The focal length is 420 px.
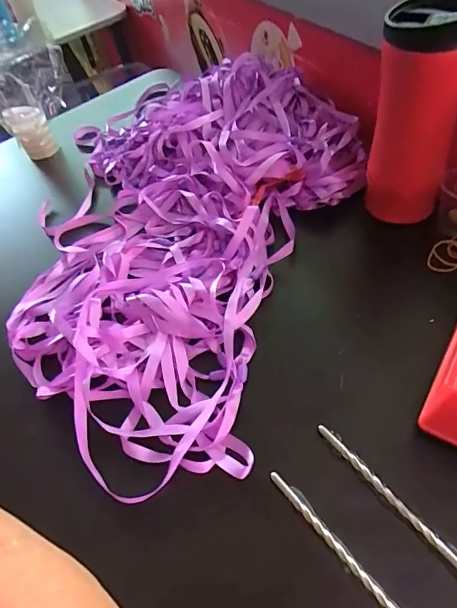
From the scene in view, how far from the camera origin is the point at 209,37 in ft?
2.786

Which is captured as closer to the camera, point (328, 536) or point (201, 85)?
point (328, 536)

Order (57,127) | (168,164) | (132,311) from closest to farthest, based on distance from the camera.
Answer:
(132,311), (168,164), (57,127)

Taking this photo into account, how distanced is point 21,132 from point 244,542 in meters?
0.600

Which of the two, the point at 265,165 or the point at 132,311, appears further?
the point at 265,165

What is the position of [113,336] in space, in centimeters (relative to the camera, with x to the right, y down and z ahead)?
(-10.3, 2.9, 38.5)

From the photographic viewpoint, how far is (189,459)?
1.022 feet

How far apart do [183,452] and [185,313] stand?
0.120m

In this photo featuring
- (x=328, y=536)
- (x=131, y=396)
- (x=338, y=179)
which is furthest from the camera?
(x=338, y=179)

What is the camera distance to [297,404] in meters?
0.462

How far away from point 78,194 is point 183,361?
46.1 cm

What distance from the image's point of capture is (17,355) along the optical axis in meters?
0.403

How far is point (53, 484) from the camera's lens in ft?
1.144

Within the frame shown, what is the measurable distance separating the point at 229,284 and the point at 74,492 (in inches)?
8.77

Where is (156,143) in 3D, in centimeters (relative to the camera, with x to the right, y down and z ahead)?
(-9.1, -20.5, 53.8)

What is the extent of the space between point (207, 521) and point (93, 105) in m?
0.707

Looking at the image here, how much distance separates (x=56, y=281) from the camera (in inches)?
18.01

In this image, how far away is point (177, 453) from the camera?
314 millimetres

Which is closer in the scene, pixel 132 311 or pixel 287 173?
pixel 132 311

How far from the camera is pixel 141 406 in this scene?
352 mm

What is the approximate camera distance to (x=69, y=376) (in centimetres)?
37.2

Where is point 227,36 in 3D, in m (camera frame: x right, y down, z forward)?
(-0.002, -0.525, 0.820)

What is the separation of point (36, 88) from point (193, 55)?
466mm
